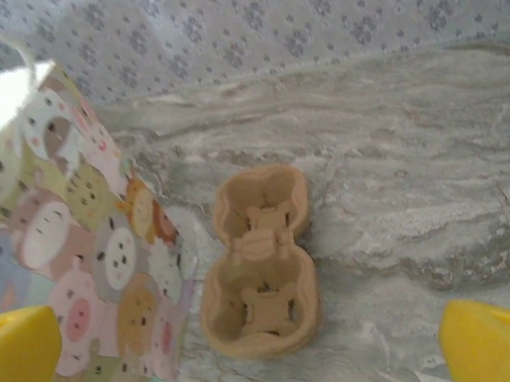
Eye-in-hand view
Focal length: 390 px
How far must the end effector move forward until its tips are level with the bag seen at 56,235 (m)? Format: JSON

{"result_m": 0.136}

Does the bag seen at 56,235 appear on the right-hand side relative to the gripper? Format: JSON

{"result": false}

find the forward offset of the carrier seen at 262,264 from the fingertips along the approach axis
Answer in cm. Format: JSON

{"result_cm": 23.3}

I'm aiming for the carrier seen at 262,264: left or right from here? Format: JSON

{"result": "right"}

